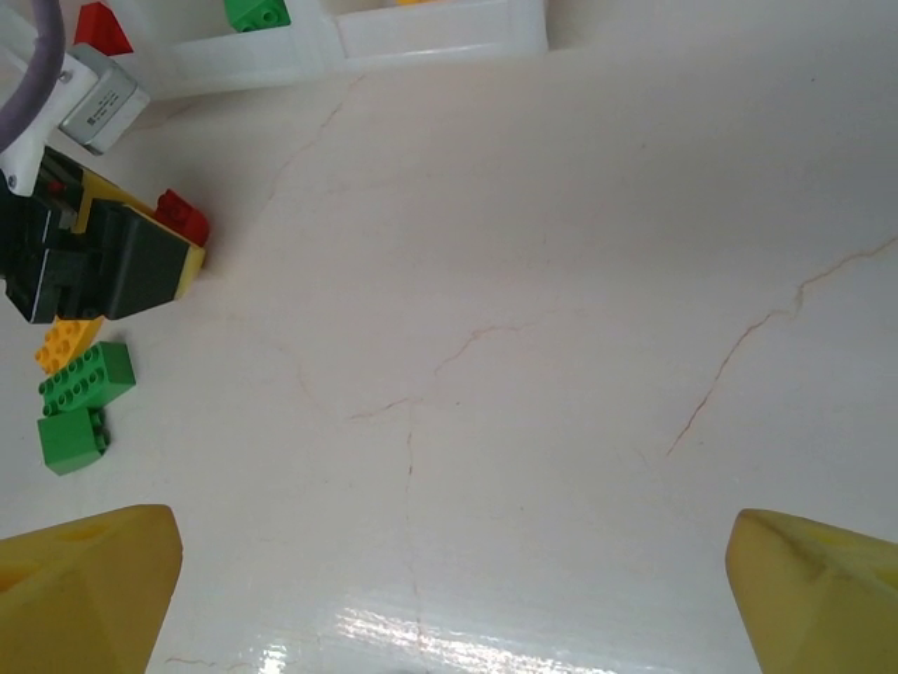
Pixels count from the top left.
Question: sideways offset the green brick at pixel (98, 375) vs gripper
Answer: left by 22.5 cm

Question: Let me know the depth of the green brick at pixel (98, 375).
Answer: 34.8 cm

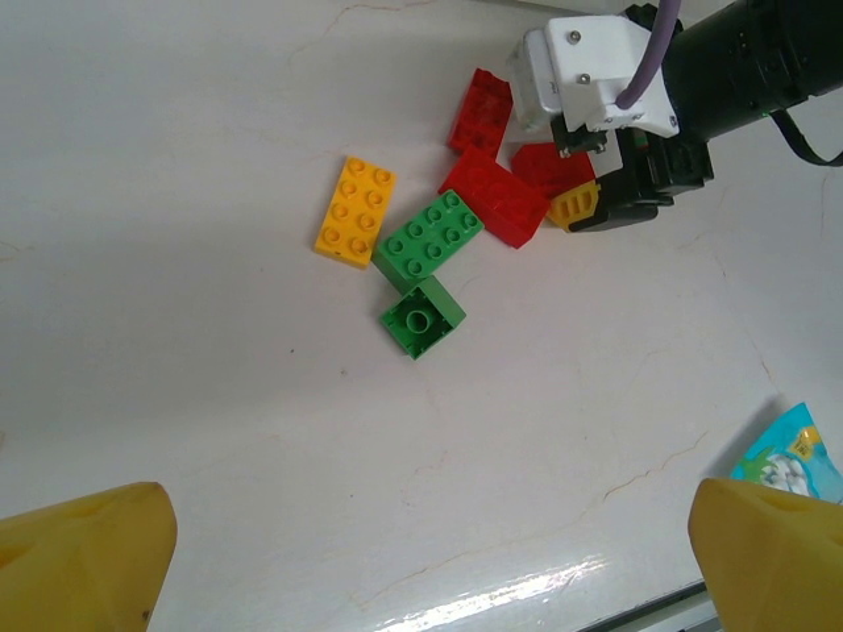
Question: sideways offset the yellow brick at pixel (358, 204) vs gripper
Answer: left by 4.0 cm

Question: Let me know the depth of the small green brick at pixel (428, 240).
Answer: 29.9 cm

